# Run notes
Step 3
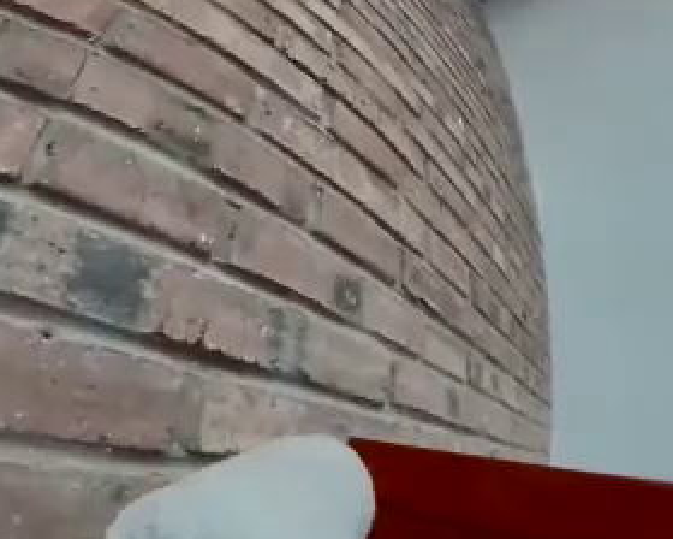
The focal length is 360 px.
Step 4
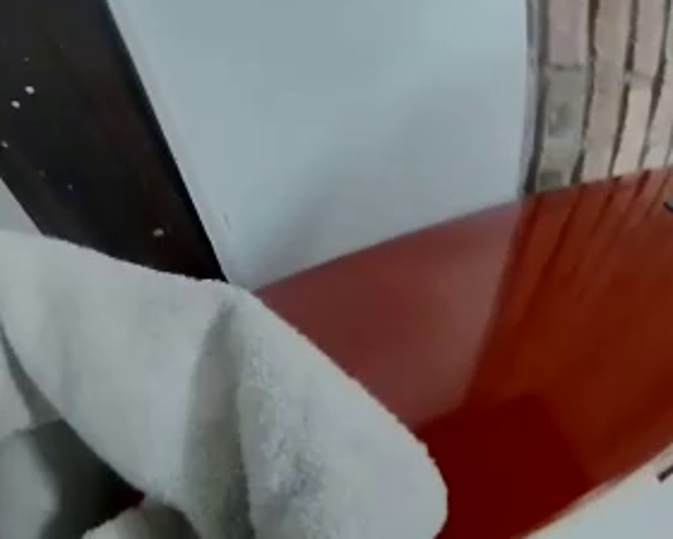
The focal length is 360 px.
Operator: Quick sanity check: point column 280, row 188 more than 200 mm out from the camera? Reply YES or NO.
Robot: YES
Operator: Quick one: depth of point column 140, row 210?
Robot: about 206 mm
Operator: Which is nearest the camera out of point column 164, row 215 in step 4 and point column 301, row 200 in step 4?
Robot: point column 164, row 215 in step 4
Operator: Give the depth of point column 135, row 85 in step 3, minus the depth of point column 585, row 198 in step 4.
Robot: -38 mm
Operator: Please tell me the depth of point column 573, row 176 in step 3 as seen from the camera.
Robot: about 1093 mm
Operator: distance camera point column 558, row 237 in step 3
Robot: about 1033 mm
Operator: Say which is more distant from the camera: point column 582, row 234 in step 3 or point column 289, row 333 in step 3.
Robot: point column 582, row 234 in step 3
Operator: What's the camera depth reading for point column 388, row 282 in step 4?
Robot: about 223 mm
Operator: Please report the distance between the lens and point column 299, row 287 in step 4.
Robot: about 237 mm
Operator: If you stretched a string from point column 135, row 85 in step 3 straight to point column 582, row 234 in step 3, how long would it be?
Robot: about 1133 mm
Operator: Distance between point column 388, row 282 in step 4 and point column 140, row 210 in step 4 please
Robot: about 153 mm
